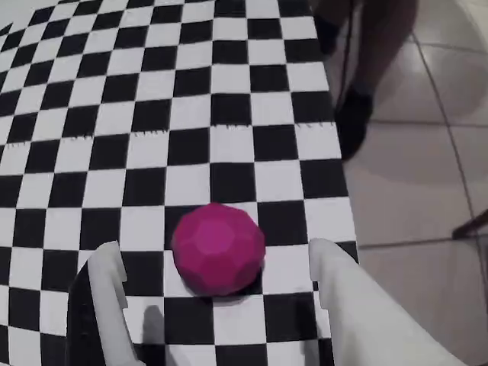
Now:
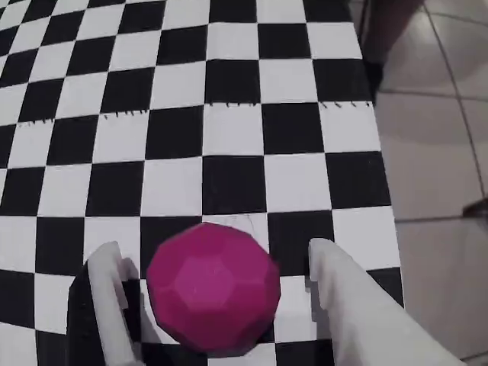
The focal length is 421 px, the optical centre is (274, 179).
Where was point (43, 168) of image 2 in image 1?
[85, 172]
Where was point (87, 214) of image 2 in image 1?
[123, 205]
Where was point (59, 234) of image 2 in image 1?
[100, 220]
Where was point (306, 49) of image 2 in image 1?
[286, 84]
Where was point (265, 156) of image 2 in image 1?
[255, 163]
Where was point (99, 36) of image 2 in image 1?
[125, 73]
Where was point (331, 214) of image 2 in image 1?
[303, 203]
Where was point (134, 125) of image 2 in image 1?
[157, 141]
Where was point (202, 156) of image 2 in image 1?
[209, 163]
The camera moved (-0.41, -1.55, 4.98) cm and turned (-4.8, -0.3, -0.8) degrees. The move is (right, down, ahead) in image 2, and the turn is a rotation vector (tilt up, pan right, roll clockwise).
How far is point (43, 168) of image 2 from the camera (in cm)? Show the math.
In image 1: (85, 172)
Lens distortion: too large to triangulate
Depth ≈ 13.0 cm
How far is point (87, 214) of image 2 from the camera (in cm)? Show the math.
In image 1: (123, 205)
Lens distortion: too large to triangulate
Depth ≈ 12.5 cm
